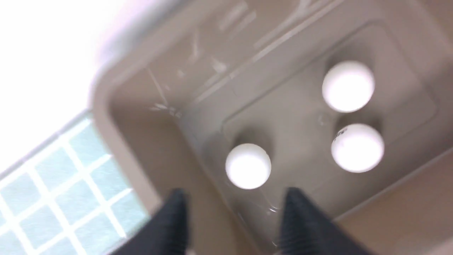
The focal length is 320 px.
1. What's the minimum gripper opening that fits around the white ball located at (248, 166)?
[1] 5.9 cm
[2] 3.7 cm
[2]
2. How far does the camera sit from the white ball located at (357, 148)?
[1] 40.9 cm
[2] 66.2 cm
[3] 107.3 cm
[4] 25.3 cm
[4]
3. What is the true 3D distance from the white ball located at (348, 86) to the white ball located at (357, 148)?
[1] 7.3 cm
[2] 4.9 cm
[2]
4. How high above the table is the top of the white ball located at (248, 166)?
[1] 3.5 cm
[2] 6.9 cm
[1]
